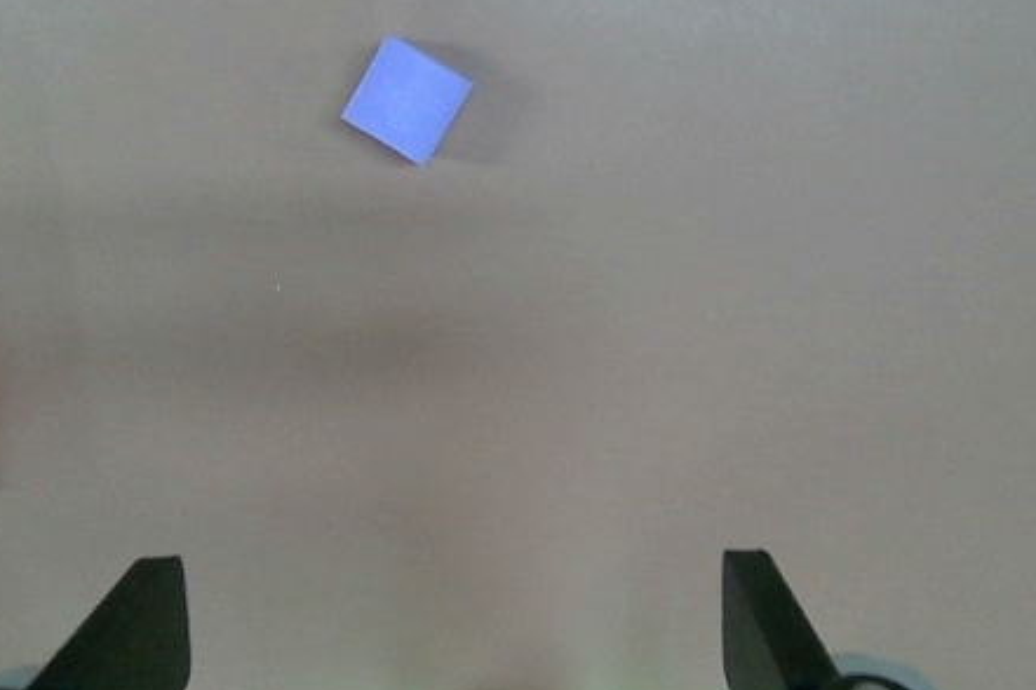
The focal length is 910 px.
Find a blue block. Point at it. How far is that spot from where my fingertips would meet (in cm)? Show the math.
Where the fingertips would meet: pixel (455, 569), depth: about 16.4 cm
Blue block: pixel (407, 99), depth: about 56.5 cm
Ahead = object depth - fingertip depth = 56.5 - 16.4 = 40.1 cm
Right of the fingertips: about -5.6 cm
Down from the fingertips: about -14.6 cm
Straight-line distance = sqrt(ahead^2 + right^2 + down^2) = sqrt(40.1^2 + (-5.6)^2 + (-14.6)^2) = 43.0 cm
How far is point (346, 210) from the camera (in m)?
0.640
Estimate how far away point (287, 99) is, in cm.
62.6
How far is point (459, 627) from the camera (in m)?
0.706
